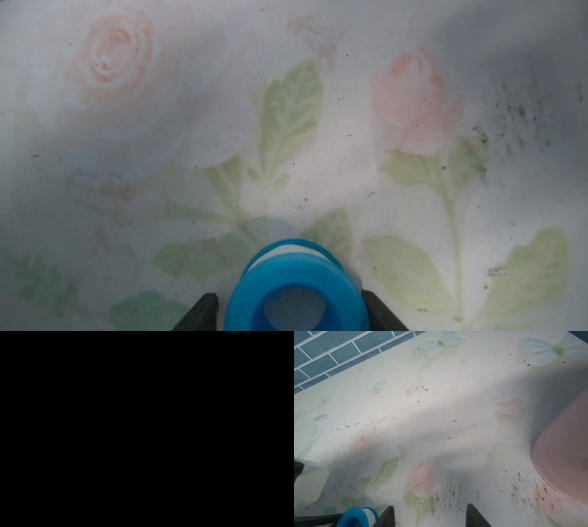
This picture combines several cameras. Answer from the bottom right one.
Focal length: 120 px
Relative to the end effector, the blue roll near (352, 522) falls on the left.
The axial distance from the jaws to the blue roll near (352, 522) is 4.1 cm.
